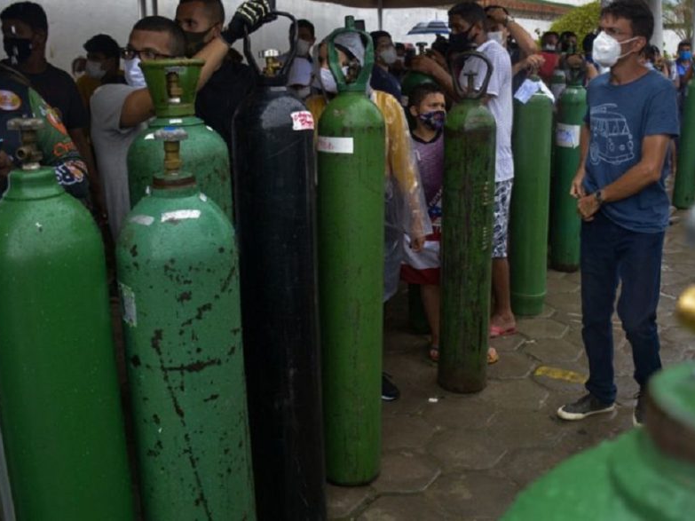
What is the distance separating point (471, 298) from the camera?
12.4ft

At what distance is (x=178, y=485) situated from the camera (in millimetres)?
2036

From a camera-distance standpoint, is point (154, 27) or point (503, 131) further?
point (503, 131)

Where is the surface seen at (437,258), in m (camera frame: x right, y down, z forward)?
(0.48, -0.01, 4.14)

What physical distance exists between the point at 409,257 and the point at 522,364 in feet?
2.89

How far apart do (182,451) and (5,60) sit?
10.00ft

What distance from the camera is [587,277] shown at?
3.43 meters

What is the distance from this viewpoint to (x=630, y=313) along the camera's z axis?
10.7 feet

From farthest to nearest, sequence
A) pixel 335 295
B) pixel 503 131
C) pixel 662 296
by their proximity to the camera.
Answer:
pixel 662 296
pixel 503 131
pixel 335 295

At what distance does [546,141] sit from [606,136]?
5.43 ft

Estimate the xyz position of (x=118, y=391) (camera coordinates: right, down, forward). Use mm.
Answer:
(-577, 332, 1979)

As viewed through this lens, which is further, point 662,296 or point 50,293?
point 662,296

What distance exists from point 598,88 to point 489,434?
163cm

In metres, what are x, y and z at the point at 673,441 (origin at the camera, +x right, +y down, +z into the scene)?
(0.26, 0.15, 0.61)

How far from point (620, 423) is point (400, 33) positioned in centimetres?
1146

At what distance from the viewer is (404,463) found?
10.9 feet

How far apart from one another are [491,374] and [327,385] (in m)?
1.41

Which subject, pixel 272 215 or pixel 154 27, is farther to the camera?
pixel 154 27

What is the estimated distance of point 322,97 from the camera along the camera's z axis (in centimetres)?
351

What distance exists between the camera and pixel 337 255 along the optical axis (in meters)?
2.89

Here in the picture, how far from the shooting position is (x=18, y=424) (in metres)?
1.85

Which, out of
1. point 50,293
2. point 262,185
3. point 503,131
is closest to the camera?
point 50,293

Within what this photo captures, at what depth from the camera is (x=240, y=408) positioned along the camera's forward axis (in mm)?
2115
